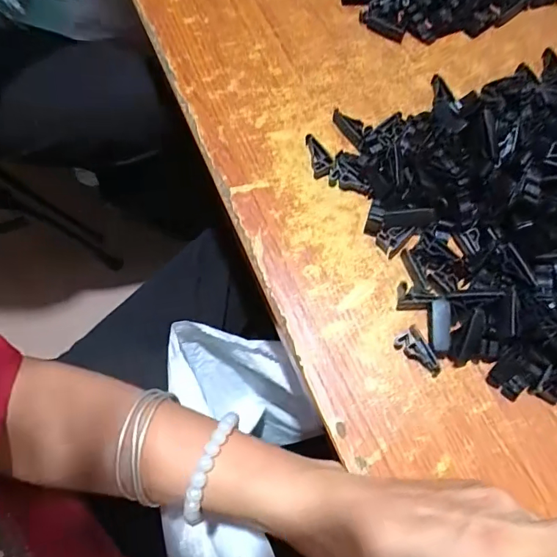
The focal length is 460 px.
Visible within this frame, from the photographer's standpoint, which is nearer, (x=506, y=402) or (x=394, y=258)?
(x=506, y=402)

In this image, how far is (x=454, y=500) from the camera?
8.00 inches

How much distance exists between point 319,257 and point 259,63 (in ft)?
0.535

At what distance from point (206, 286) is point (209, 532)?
245 millimetres

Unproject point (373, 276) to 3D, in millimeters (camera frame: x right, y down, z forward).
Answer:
(60, -1, 294)

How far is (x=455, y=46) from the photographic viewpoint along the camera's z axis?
0.358 m

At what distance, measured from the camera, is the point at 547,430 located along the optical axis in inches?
10.36

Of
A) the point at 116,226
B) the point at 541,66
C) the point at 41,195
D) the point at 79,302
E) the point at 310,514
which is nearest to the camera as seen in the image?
the point at 310,514

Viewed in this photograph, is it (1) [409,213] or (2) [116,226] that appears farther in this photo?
(2) [116,226]

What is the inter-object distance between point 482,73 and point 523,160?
0.358 ft

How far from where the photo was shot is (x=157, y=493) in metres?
0.241

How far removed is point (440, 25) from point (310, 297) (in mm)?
238

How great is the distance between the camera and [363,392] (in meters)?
0.271

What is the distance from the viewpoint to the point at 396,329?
0.930ft

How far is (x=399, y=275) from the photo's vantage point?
0.967 feet

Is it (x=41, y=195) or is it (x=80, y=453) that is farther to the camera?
(x=41, y=195)

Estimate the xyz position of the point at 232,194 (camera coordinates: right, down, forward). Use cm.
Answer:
(-3.1, -5.7, 31.2)

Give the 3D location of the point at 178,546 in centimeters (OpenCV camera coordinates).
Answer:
(-6.5, 17.6, 30.3)

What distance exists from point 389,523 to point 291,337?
0.378 feet

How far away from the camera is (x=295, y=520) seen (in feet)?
0.693

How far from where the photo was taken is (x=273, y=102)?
338 millimetres

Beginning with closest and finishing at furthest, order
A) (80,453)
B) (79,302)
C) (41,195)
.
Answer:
(80,453) → (41,195) → (79,302)

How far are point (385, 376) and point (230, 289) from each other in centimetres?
24.7
